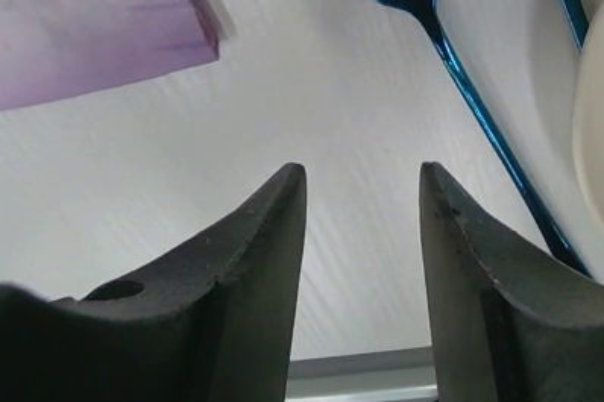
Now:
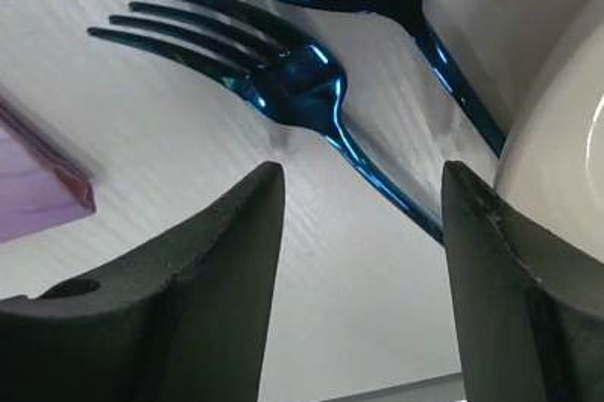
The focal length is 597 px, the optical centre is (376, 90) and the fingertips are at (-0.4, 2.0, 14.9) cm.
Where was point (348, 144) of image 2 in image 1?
[439, 34]
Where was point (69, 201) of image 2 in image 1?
[201, 40]
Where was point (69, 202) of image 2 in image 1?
[201, 42]
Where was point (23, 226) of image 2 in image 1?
[154, 66]
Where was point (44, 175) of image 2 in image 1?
[188, 9]
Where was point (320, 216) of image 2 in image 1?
[403, 108]
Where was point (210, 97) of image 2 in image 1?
out of view
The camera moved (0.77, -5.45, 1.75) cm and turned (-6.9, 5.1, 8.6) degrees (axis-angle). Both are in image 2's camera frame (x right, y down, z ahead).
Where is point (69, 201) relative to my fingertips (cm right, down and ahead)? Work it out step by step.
Same point in image 1: (201, 40)
Lens distortion: small
With the camera's turn undone = (201, 40) rotated by (6.9, -5.1, -8.6) degrees = (127, -4)
Parallax in y = -4 - 201 = -205 px
Pixels from centre = -4 - 90 = -94 px
Depth = (focal length * move down - pixels from centre * move ahead) / parallax = (597 * (-5.45) - (-94) * 1.75) / (-205) = (-3253.65 - (-164.5)) / (-205) = -3089.15 / (-205) = 15.1 cm
Right of the camera = (x - centre x) * depth / focal length = (69 - 376) * 15.1 / 597 = -7.8 cm
Down from the camera = (y - centre y) * depth / focal length = (201 - 90) * 15.1 / 597 = 2.8 cm
Offset = (right, down, depth) - fingertips = (-7.8, 2.8, 15.1) - (-0.4, 2.0, 14.9) = (-7.4, 0.8, 0.2) cm
Would closing now pinch that exact spot? no
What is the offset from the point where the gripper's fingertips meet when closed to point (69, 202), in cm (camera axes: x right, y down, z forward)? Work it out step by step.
Same point in image 1: (201, 42)
Lens distortion: small
With the camera's turn undone = (201, 42) rotated by (6.9, -5.1, -8.6) degrees = (128, -2)
Parallax in y = -2 - 202 = -204 px
Pixels from centre = -2 - 90 = -92 px
Depth = (focal length * move down - pixels from centre * move ahead) / parallax = (597 * (-5.45) - (-92) * 1.75) / (-204) = (-3253.65 - (-161)) / (-204) = -3092.65 / (-204) = 15.2 cm
Right of the camera: about -8.0 cm
Down from the camera: about 2.9 cm
Offset = (right, down, depth) - fingertips = (-8.0, 2.9, 15.2) - (-0.4, 2.0, 14.9) = (-7.6, 0.9, 0.3) cm
Would closing now pinch that exact spot? no
